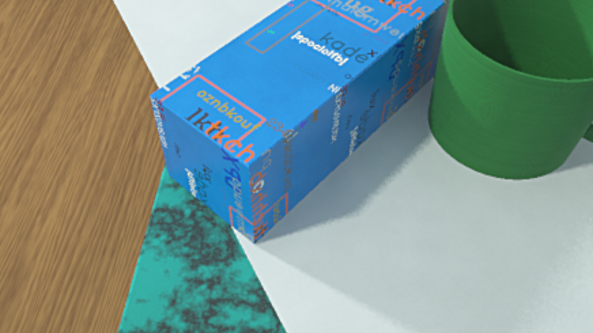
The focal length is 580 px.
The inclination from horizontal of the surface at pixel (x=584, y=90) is 88 degrees.
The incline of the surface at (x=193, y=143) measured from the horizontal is 90 degrees.
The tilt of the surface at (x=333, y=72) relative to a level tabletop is 0 degrees.
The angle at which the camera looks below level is 52 degrees.
